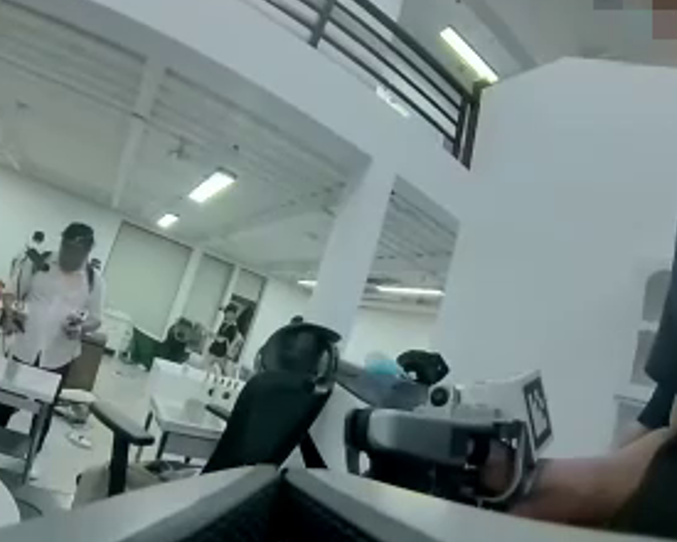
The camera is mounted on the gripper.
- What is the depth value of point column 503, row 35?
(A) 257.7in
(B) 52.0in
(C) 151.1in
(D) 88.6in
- (C) 151.1in
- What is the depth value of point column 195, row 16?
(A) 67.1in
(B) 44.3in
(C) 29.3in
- (A) 67.1in
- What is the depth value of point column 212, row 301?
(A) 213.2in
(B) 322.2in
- (A) 213.2in
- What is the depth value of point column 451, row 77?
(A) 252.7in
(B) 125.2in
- (B) 125.2in
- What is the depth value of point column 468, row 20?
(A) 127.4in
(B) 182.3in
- (B) 182.3in
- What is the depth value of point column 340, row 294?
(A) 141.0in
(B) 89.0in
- (B) 89.0in
